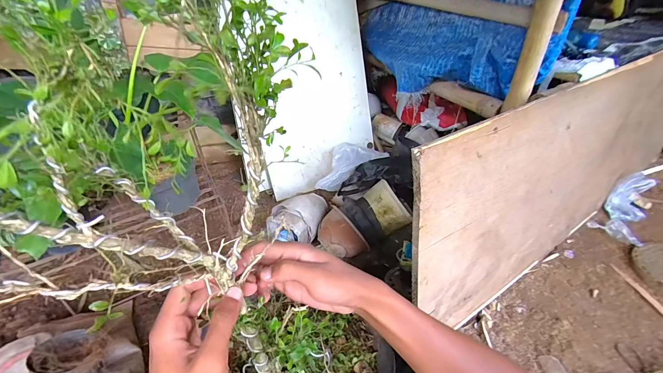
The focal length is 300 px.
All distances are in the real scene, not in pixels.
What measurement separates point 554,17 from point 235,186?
136.3cm

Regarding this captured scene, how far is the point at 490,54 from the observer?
885 mm

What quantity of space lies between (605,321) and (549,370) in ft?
0.835

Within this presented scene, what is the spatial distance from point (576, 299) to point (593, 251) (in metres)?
0.247

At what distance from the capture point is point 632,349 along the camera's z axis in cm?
80.0

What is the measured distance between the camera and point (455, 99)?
1061 mm

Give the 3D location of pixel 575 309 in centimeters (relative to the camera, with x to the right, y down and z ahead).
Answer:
(73.6, 37.2, 90.2)

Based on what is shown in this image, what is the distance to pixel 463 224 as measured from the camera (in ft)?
2.270

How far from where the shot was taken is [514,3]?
2.690ft

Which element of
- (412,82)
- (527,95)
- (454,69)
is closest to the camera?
(527,95)

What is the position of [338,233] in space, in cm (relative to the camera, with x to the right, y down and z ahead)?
(2.4, 17.0, 107.0)

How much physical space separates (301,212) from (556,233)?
91.7 cm

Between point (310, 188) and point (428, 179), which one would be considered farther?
point (310, 188)

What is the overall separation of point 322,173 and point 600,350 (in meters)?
1.141

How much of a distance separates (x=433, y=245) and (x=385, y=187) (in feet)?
1.481

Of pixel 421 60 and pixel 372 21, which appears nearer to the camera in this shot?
pixel 421 60

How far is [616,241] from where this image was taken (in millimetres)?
1087

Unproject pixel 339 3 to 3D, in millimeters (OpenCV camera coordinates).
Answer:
(34, -772, 1262)

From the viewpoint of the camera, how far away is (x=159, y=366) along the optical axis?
0.231 metres

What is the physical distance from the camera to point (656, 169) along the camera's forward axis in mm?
1457

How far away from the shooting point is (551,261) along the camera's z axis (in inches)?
41.53

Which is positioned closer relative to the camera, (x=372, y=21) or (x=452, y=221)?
(x=452, y=221)

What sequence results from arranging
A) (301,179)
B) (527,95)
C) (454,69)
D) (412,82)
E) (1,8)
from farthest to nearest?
(301,179) > (412,82) > (454,69) > (527,95) > (1,8)
